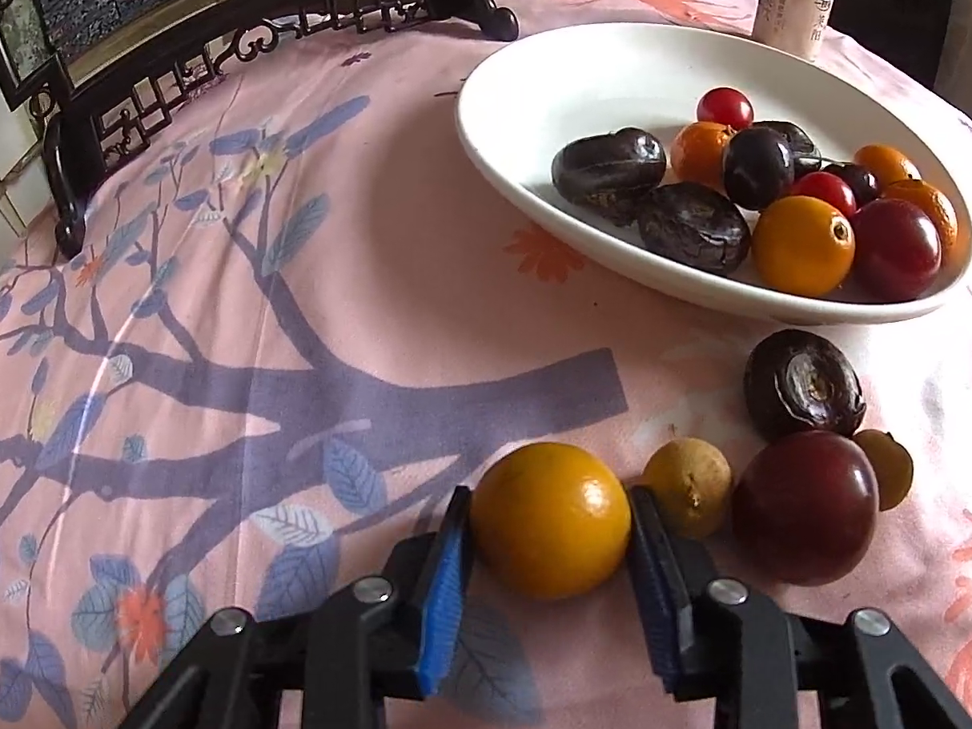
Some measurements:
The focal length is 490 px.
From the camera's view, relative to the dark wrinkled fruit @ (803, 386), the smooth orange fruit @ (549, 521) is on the left.
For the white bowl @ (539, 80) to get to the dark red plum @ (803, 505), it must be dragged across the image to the right.
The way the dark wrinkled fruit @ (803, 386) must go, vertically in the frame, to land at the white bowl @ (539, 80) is up.
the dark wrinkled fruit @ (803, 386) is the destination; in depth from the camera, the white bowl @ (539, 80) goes closer
